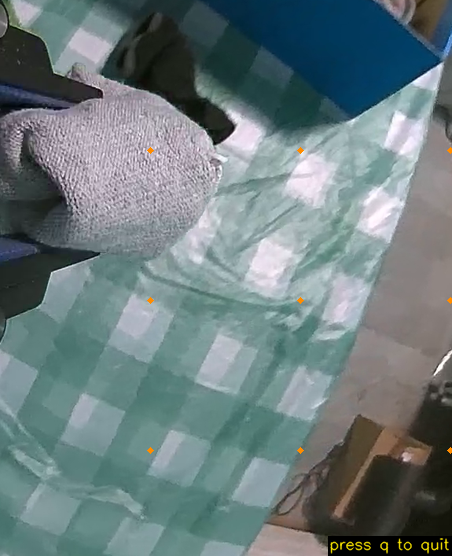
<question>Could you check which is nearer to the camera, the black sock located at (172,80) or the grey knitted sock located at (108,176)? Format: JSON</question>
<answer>{"value": "grey knitted sock"}</answer>
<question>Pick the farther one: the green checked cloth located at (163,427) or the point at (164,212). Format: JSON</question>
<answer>{"value": "green checked cloth located at (163,427)"}</answer>
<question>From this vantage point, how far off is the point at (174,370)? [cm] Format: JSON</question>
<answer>{"value_cm": 29}</answer>
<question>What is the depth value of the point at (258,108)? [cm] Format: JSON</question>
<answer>{"value_cm": 31}</answer>
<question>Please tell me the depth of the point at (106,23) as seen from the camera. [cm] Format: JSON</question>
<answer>{"value_cm": 28}</answer>
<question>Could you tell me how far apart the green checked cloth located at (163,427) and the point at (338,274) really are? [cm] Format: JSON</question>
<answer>{"value_cm": 15}</answer>
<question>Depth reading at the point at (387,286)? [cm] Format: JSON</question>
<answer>{"value_cm": 111}</answer>
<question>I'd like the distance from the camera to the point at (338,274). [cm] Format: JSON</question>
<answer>{"value_cm": 32}</answer>
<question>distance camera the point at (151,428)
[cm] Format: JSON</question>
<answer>{"value_cm": 29}</answer>
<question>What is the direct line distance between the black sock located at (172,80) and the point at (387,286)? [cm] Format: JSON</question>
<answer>{"value_cm": 95}</answer>
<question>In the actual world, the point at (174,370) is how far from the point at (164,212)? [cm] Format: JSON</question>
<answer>{"value_cm": 21}</answer>
